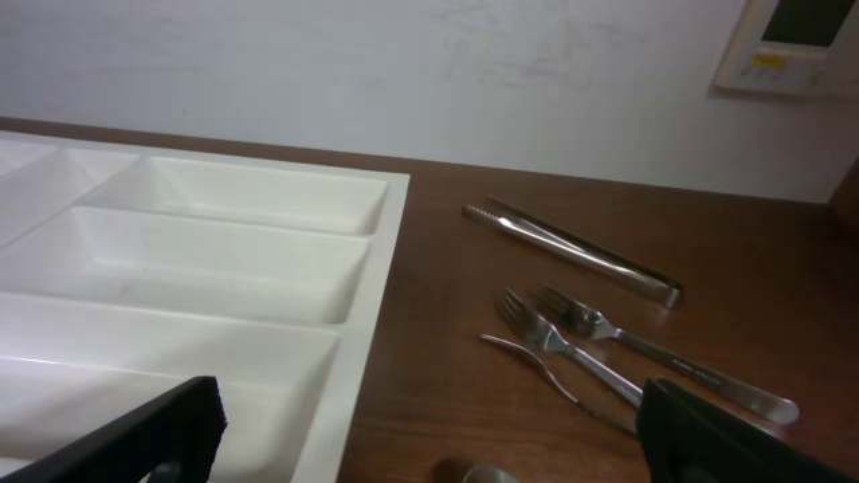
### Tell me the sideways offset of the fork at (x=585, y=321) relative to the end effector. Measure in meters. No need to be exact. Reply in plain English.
The sideways correction needed to align the end effector with the fork at (x=585, y=321) is 0.12 meters right.

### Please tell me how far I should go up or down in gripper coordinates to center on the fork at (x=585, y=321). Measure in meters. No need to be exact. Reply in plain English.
The up/down offset of the fork at (x=585, y=321) from the tool axis, in the gripper frame, is 0.13 meters down.

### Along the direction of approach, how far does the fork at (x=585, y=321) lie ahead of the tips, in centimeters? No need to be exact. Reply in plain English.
The remaining forward travel before the fingers are even with the fork at (x=585, y=321) is 21 centimeters.

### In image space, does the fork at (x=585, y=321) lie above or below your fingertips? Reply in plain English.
In the image, the fork at (x=585, y=321) is above the fingertips.

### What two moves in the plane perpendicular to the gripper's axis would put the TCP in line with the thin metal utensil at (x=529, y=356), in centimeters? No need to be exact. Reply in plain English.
The sideways and vertical offset from the gripper's axis to the thin metal utensil at (x=529, y=356) is 7 centimeters right and 14 centimeters down.

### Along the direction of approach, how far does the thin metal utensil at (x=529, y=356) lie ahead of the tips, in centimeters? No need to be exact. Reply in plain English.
The fingertips would draw level with the thin metal utensil at (x=529, y=356) after a forward move of 18 centimeters.

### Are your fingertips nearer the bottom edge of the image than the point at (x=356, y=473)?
No.

